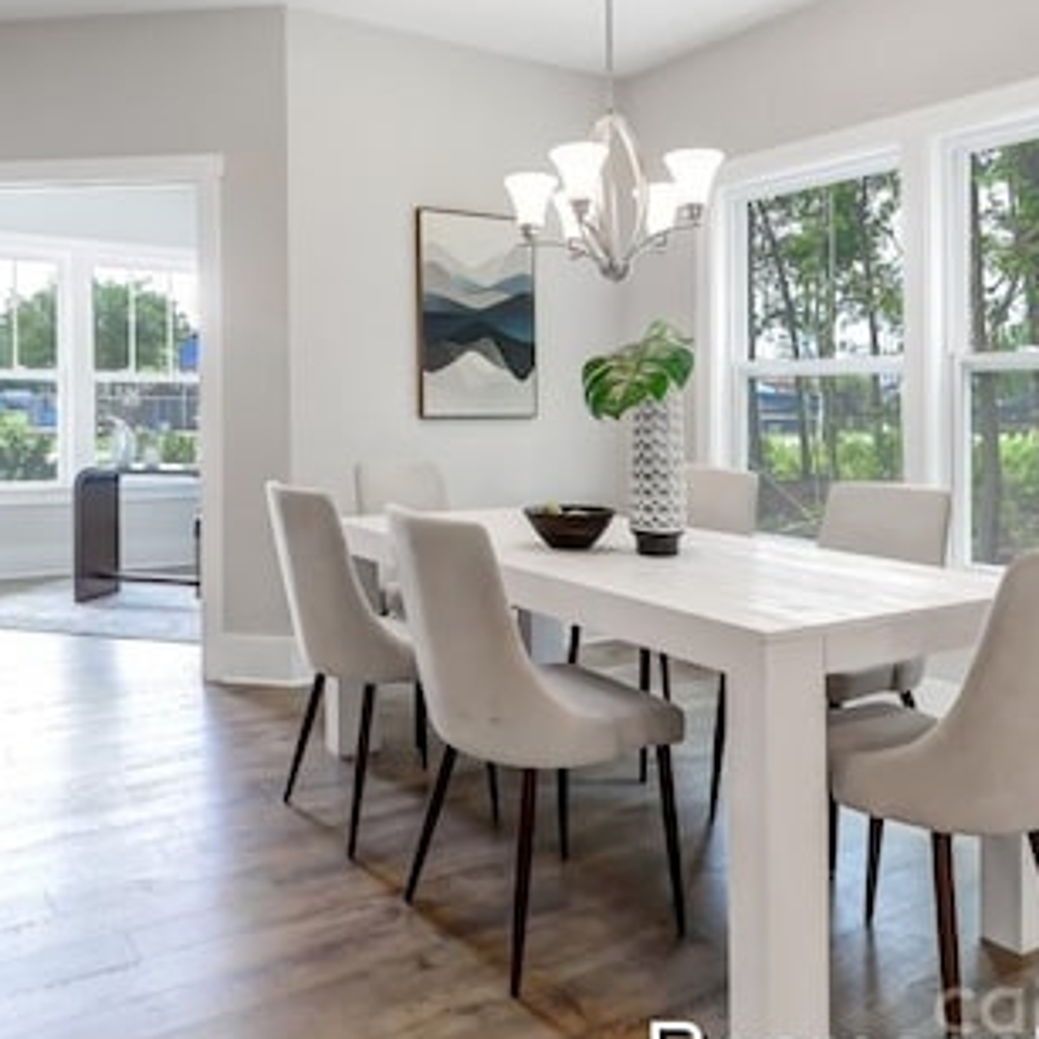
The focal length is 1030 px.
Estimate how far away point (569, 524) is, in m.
2.56
